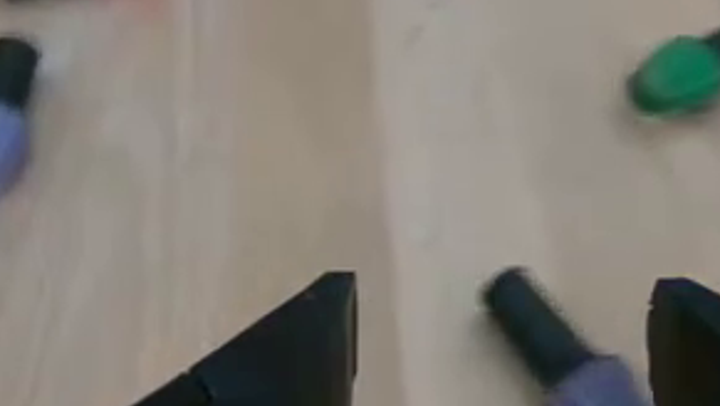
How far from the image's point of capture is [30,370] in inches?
8.36

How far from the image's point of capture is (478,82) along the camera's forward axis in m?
0.278

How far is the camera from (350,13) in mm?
300

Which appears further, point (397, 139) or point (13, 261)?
point (397, 139)

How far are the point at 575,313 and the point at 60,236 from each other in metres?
0.149

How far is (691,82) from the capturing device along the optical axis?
25.9cm

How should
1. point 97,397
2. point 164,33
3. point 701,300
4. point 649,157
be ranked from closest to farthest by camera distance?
point 701,300 < point 97,397 < point 649,157 < point 164,33

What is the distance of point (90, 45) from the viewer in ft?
0.945

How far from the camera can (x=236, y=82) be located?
277 mm

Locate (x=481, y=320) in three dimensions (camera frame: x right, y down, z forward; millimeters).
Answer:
(34, 32, 220)

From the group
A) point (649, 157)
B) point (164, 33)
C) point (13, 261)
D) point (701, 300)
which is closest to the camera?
point (701, 300)

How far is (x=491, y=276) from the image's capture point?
22.9cm

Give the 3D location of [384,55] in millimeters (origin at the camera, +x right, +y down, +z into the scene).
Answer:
(9, -53, 285)

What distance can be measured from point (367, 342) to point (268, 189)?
2.38 inches

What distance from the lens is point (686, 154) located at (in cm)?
25.7

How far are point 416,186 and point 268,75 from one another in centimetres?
7.0

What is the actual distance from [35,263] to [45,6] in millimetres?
116

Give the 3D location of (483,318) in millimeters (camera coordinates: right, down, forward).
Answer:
(35, 32, 220)

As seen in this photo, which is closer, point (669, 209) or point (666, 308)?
point (666, 308)

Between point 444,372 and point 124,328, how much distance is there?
86 millimetres

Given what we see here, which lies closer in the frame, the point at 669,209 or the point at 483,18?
the point at 669,209

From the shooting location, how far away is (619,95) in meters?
0.274
